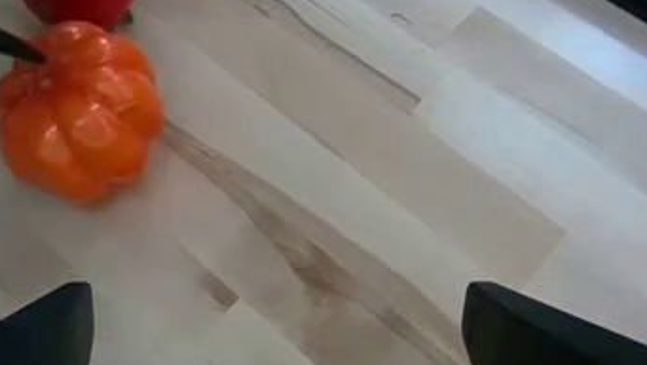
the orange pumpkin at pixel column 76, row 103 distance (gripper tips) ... 18.7 cm
